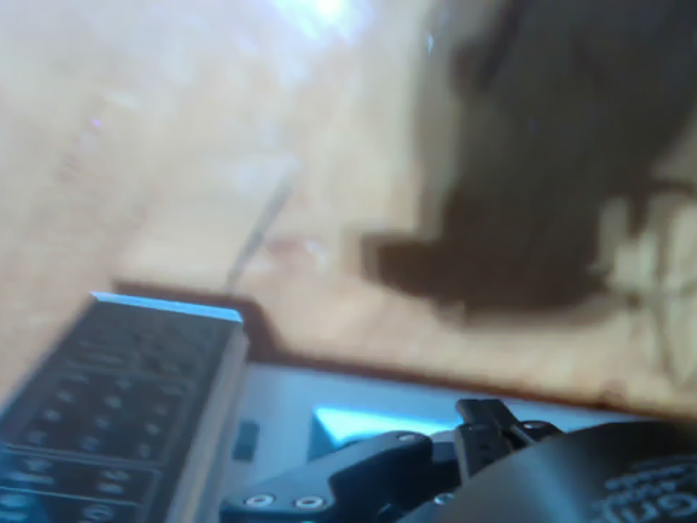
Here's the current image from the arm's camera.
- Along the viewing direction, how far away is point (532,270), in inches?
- Roughly 14.5 in.
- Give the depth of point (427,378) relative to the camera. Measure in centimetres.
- I'd estimate 39.8 cm.
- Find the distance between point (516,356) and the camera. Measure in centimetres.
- Its depth is about 39.1 cm.
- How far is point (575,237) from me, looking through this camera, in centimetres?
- Close to 36.1 cm.
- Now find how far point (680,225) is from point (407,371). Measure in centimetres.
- 17.4 cm
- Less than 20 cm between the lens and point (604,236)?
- No
